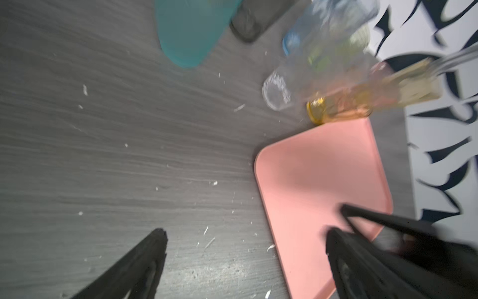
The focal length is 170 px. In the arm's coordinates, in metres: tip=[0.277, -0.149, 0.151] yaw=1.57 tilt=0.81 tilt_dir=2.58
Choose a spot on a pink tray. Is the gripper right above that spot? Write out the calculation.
Pink tray: pixel (321, 169)
Where the gripper would land: (190, 205)
Gap right in the image ≈ 0.261 m
Gap up in the image ≈ 0.047 m
Image right, in the arm's axes = (cos(yaw), sin(yaw)) = (cos(1.57), sin(1.57)) = (0.001, 1.000)
Image up, in the arm's axes = (-sin(yaw), cos(yaw)) = (-1.000, 0.001)
Move = gap right × image right + gap up × image up = 0.261 × (0.001, 1.000) + 0.047 × (-1.000, 0.001) = (-0.047, 0.261) m
Target = tip + move = (0.277, -0.149) + (-0.047, 0.261) = (0.230, 0.112) m
Length of the move = √((-0.047)² + 0.261²) = 0.265 m
Lined up (within 0.02 m)? 0.265 ≥ 0.02, so no
